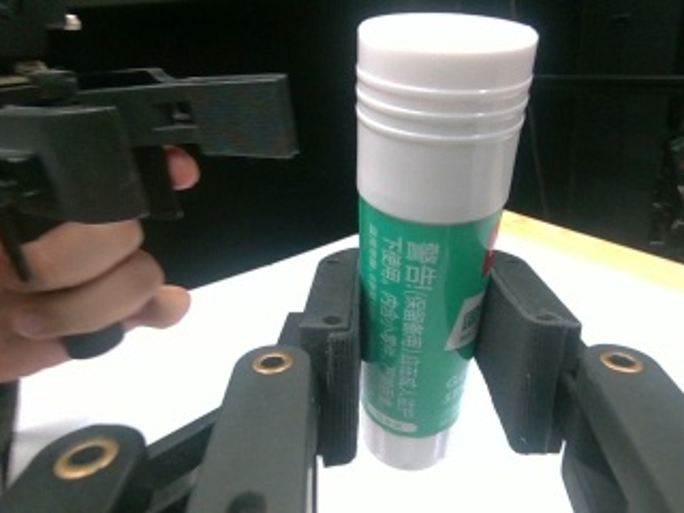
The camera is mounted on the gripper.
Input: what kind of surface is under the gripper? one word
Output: Table
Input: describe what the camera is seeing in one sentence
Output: A dark gripper holds a green and white glue stick upright over a white table, with a hand holding another black gripper device at the left.
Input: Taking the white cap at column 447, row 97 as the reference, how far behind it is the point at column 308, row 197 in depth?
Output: 108.9 cm
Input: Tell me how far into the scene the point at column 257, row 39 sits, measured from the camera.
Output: 97.0 cm
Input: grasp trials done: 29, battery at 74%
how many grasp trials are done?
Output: 29 trials
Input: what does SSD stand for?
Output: Solid-state drive
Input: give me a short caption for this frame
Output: Gripper holding a glue stick
